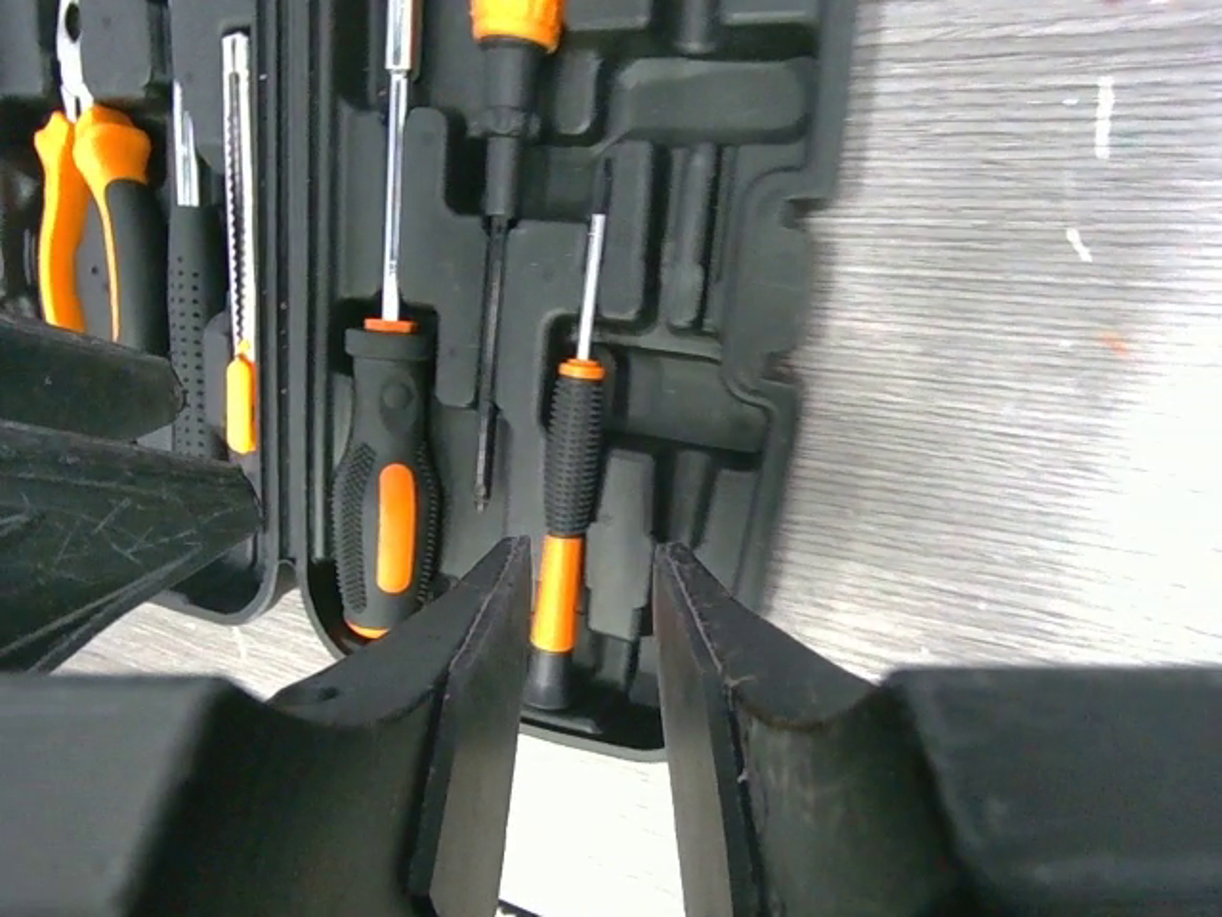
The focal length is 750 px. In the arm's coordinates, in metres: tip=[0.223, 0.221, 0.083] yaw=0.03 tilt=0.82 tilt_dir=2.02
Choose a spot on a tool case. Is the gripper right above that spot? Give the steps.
Tool case: pixel (711, 100)
Going straight down, the gripper lands at: (670, 510)
Offset right in the picture ~ 0.007 m
Offset up in the picture ~ 0.103 m
Picture right, in the arm's axes = (cos(yaw), sin(yaw)) = (cos(0.03), sin(0.03)) = (1.000, 0.030)
Picture up, in the arm's axes = (-sin(yaw), cos(yaw)) = (-0.030, 1.000)
Move = offset right * picture right + offset up * picture up = 0.007 * (1.000, 0.030) + 0.103 * (-0.030, 1.000) = (0.004, 0.103) m
New position = tip + move = (0.223, 0.221) + (0.004, 0.103) = (0.227, 0.324) m
Length of the move = sqrt(0.004**2 + 0.103**2) = 0.103 m
Lined up (within 0.02 m)? 0.103 >= 0.02, so no
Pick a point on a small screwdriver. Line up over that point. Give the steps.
Small screwdriver: pixel (575, 434)
Going straight down, the gripper lands at: (670, 510)
Offset right in the picture ~ -0.025 m
Offset up in the picture ~ 0.020 m
Picture right, in the arm's axes = (cos(yaw), sin(yaw)) = (cos(0.03), sin(0.03)) = (1.000, 0.030)
Picture up, in the arm's axes = (-sin(yaw), cos(yaw)) = (-0.030, 1.000)
Move = offset right * picture right + offset up * picture up = -0.025 * (1.000, 0.030) + 0.020 * (-0.030, 1.000) = (-0.026, 0.019) m
New position = tip + move = (0.223, 0.221) + (-0.026, 0.019) = (0.197, 0.240) m
Length of the move = sqrt((-0.026)**2 + 0.019**2) = 0.032 m
Already lined up (within 0.02 m)? 0.032 >= 0.02, so no
